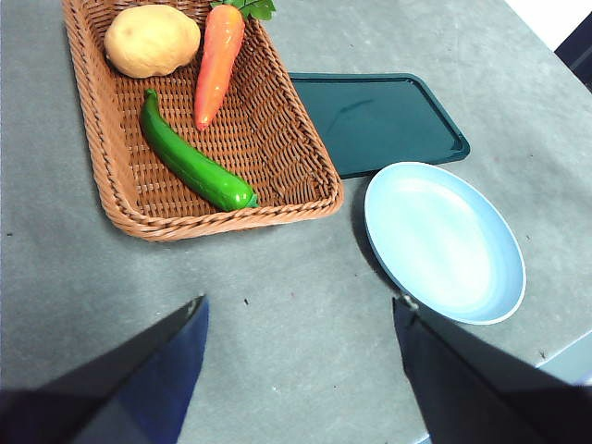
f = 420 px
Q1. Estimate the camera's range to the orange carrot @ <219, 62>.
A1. In camera coordinates, the orange carrot @ <219, 62> has a depth of 41.6 cm.

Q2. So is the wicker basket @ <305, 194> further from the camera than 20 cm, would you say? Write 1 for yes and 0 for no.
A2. 1

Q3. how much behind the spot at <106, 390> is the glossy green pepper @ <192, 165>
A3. The glossy green pepper @ <192, 165> is farther from the camera than the spot at <106, 390> by 27.2 cm.

